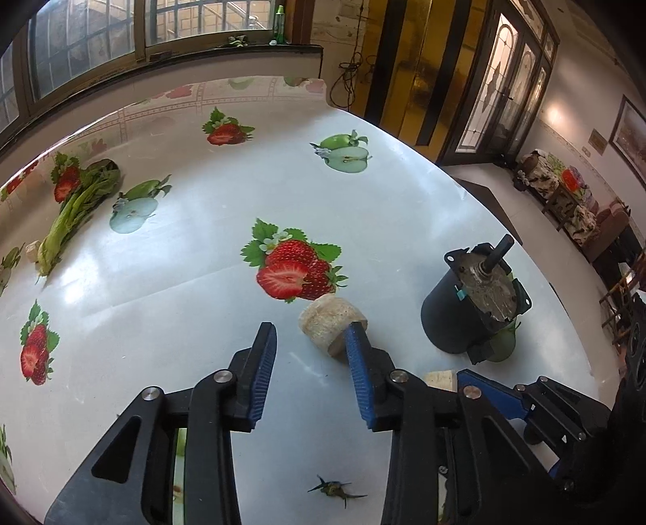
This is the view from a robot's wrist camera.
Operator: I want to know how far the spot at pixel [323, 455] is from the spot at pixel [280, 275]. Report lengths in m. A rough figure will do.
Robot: 0.13
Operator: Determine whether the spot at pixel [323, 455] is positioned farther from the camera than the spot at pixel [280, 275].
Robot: no
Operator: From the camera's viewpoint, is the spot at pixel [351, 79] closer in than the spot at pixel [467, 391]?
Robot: no
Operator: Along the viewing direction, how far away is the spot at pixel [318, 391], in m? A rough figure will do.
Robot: 0.14
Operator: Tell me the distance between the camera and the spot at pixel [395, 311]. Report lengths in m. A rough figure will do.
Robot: 0.18
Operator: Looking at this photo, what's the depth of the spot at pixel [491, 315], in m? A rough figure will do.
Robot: 0.12
